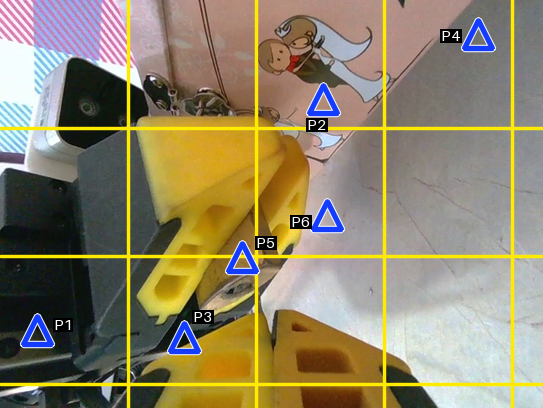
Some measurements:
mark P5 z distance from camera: 94 millimeters
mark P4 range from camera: 148 millimeters
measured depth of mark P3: 124 millimeters
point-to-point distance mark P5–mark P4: 146 millimeters
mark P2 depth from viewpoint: 117 millimeters
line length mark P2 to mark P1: 117 millimeters
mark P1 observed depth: 99 millimeters
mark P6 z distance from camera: 268 millimeters
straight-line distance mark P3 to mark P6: 169 millimeters
